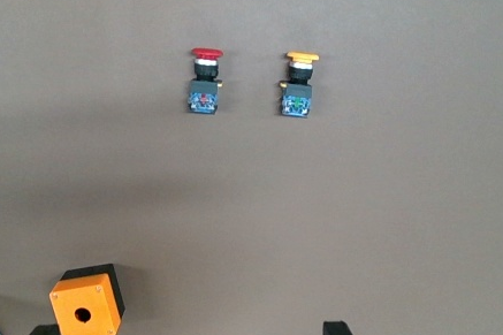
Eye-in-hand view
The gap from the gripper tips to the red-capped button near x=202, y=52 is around 42 centimetres.
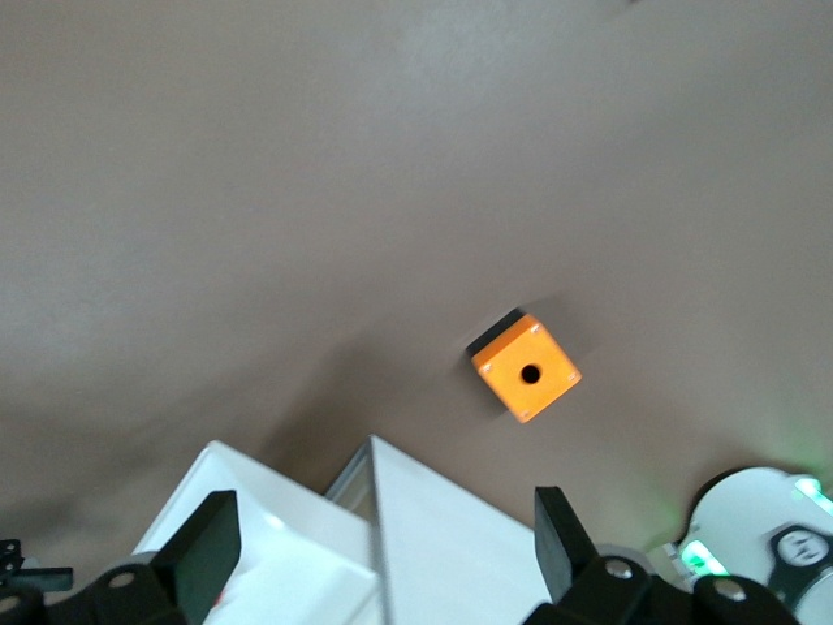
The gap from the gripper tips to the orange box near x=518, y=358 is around 33 centimetres.
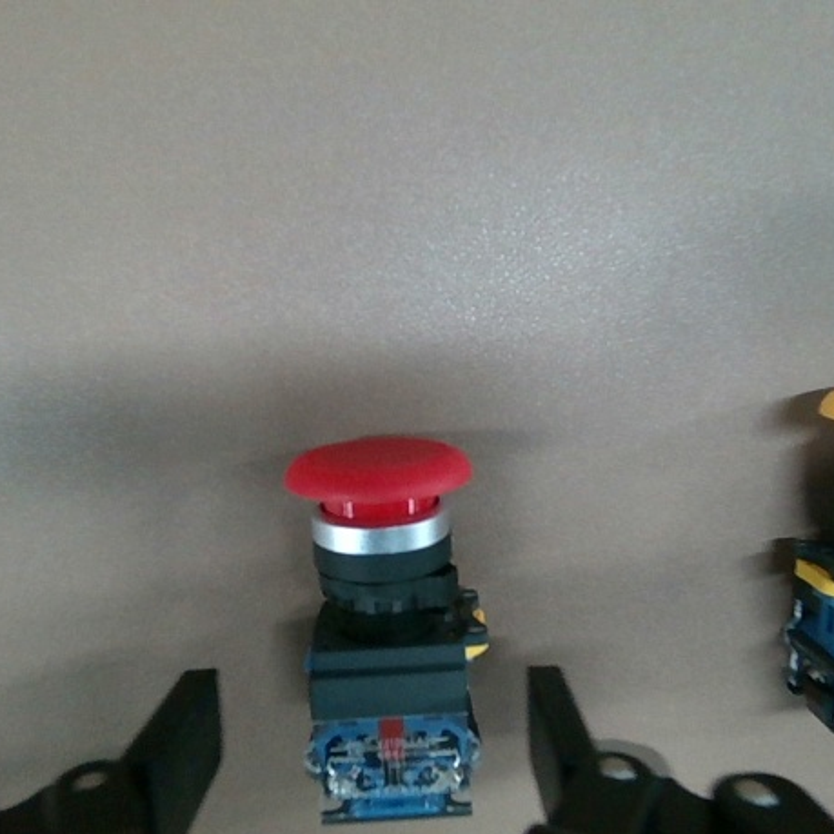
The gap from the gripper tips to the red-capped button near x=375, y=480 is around 6 centimetres.
